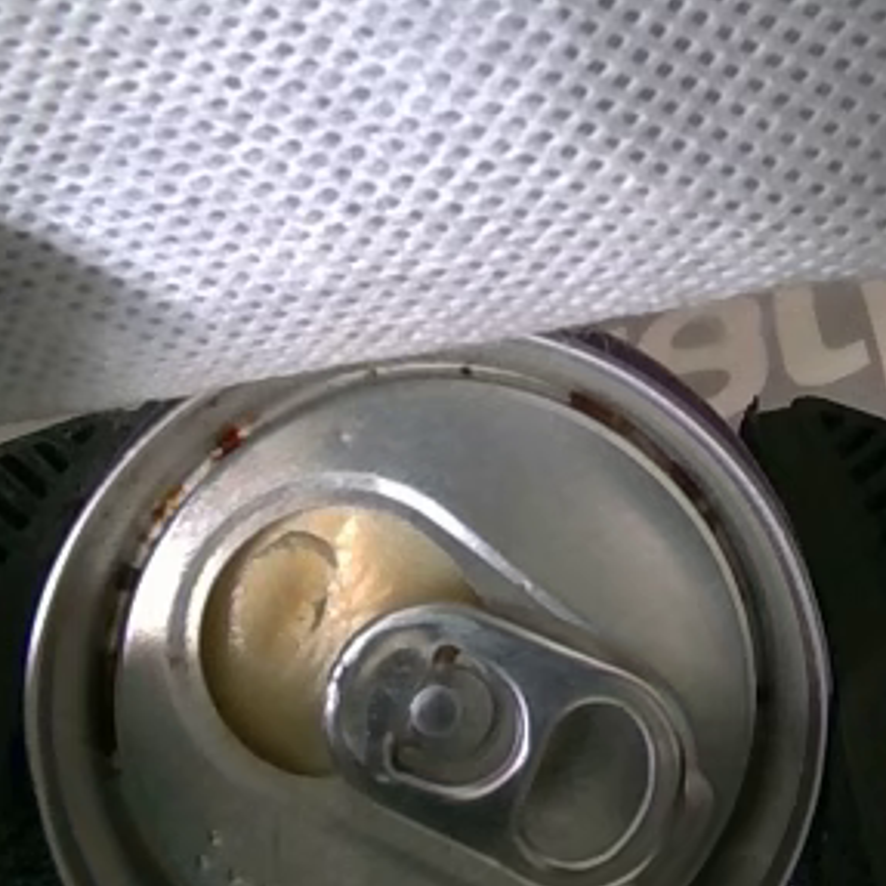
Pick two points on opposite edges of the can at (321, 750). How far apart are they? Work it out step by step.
Real span ≈ 5.5 cm
Opposite edges: (40, 798), (825, 665)
Span in pixels = √((825 − 40)² + (798 − 665)²) = 796 px
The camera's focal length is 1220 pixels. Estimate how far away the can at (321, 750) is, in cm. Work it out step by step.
Distance from the camera = focal length × real span ÷ span in pixels = 1220 × 5.5 ÷ 796 = 8.4 cm
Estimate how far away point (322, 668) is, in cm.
8.5
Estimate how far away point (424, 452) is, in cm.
8.7
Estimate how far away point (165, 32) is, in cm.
6.0
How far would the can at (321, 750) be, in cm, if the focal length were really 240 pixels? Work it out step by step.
Distance from the camera = focal length × real span ÷ span in pixels = 240 × 5.5 ÷ 796 = 1.7 cm
